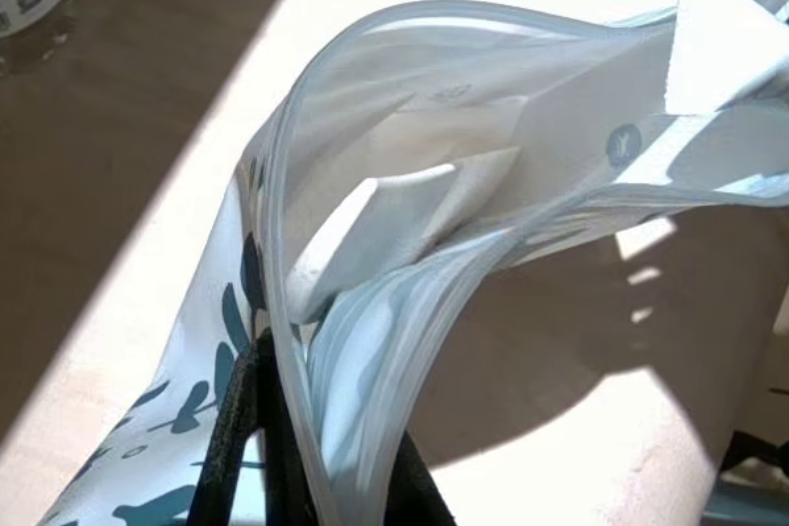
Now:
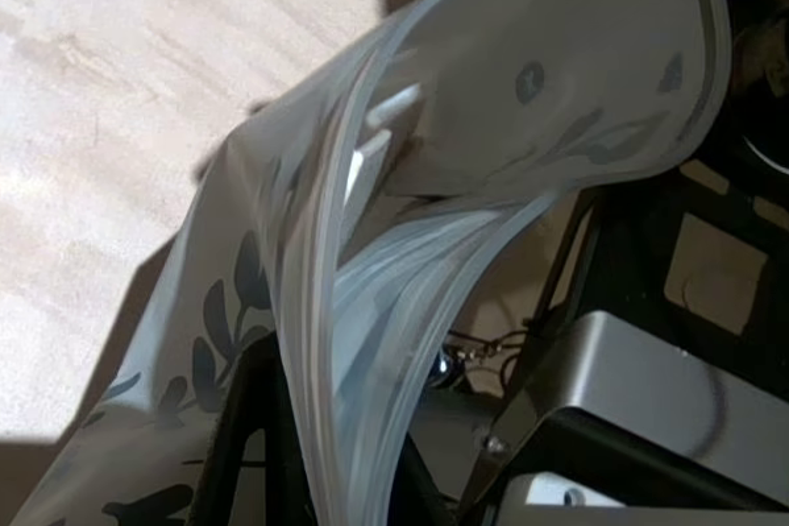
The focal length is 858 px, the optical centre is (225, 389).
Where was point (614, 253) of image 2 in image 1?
out of view
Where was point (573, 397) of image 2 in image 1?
out of view
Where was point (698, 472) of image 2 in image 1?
out of view
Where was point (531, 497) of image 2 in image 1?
out of view
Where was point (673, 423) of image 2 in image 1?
out of view
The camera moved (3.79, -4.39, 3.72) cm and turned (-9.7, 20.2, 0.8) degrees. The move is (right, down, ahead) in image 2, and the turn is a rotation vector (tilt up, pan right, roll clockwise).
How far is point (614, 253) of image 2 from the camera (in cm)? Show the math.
Match in image 1: out of view, so can't triangulate
Estimated depth ≈ 42.9 cm
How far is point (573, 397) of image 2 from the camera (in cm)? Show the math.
Match in image 1: out of view, so can't triangulate
Estimated depth ≈ 40.7 cm
